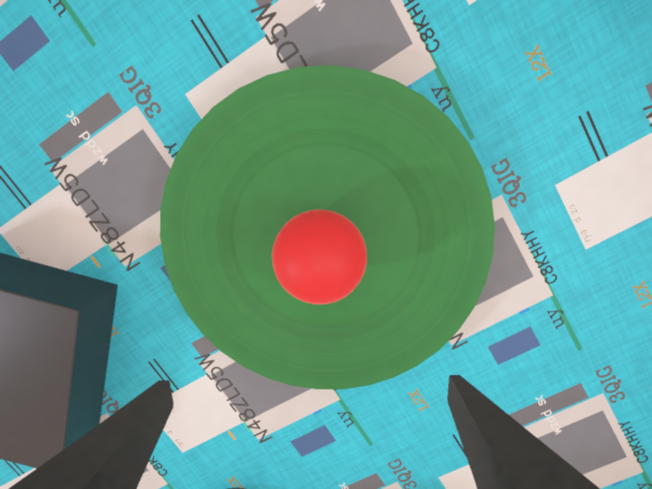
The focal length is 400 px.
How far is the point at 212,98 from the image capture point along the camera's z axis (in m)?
0.297

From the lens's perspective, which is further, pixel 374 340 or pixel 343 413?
pixel 343 413

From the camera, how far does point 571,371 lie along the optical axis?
0.341 metres

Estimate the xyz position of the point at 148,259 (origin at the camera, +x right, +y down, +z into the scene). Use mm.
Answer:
(-148, 12, 335)

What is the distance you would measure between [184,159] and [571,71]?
0.279 meters

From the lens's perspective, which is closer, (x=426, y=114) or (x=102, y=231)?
(x=426, y=114)

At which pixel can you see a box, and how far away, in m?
(50, 358), 0.304 m

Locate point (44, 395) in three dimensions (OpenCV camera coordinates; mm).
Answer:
(-219, 117, 314)

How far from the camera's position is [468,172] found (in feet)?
0.932

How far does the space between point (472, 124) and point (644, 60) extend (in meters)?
0.118

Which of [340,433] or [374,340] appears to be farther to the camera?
[340,433]

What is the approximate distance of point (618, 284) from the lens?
0.318 meters

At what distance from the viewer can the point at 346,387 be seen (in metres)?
0.336

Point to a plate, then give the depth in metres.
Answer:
[348, 170], 0.302 metres

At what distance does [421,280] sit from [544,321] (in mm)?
109

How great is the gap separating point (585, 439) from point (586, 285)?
0.485 feet

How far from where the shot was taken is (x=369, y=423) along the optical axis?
0.367 meters

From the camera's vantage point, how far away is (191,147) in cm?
28.9

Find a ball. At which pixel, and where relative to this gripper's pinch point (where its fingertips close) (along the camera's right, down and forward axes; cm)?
(319, 256), offset (0.2, -4.2, 11.4)

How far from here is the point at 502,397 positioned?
352 mm
